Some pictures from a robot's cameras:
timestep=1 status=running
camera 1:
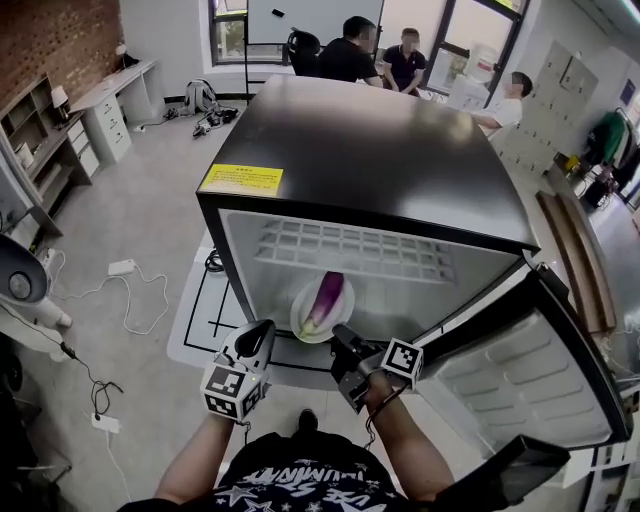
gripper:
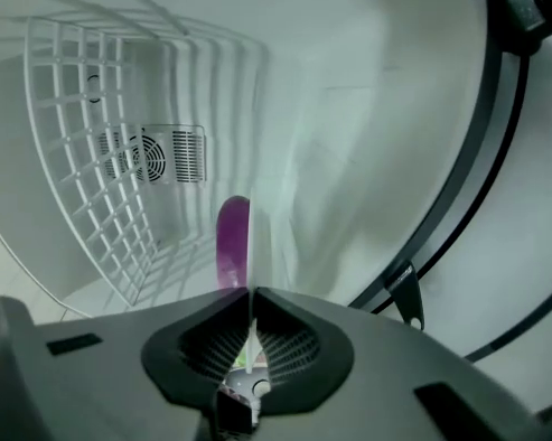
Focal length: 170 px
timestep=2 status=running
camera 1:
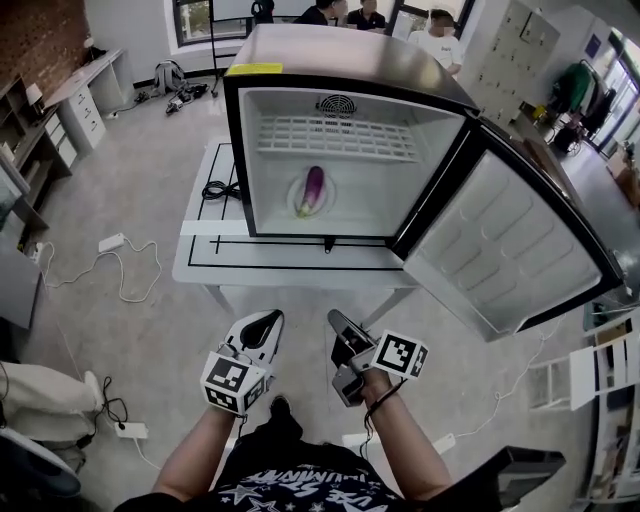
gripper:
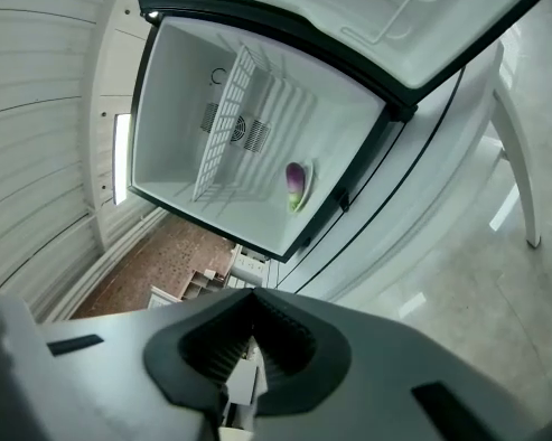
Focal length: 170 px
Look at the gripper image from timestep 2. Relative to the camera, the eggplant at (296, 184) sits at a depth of 0.414 m.
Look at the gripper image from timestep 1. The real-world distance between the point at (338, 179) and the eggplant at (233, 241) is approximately 0.111 m.
